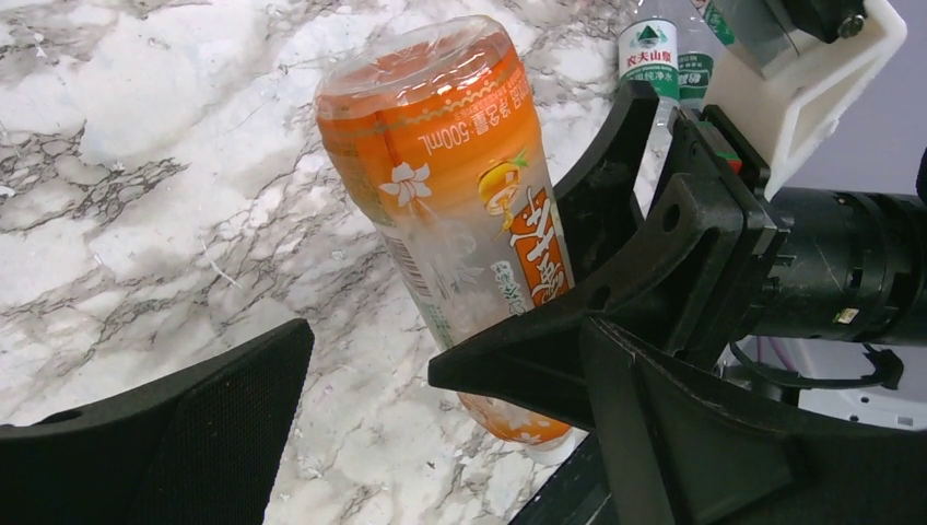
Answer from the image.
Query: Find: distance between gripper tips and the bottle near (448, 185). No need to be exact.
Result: 5cm, roughly.
